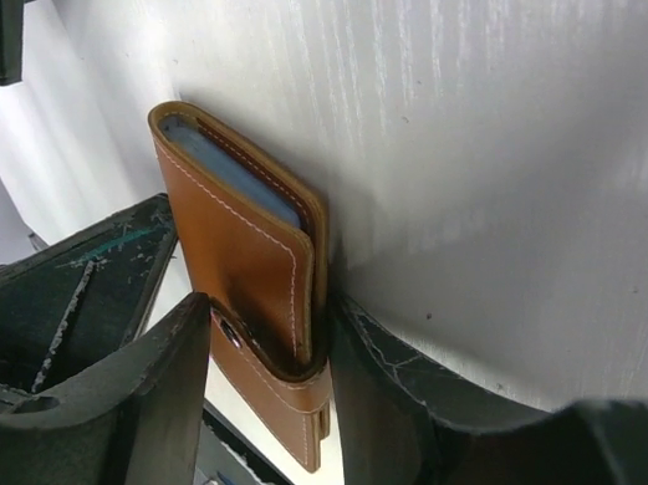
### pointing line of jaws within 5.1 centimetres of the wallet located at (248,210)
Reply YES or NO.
YES

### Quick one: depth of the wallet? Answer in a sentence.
The camera is 13.3 centimetres from the wallet.

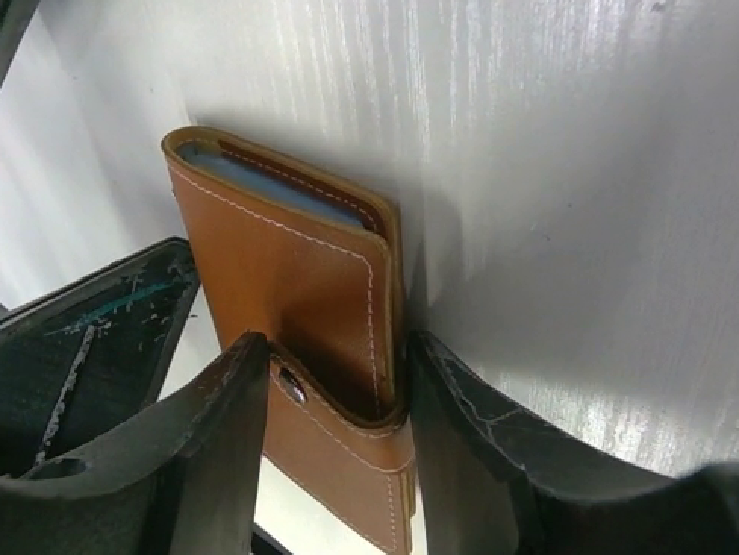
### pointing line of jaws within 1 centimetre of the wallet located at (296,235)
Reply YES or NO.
NO

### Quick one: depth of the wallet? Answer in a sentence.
The camera is 13.5 centimetres from the wallet.

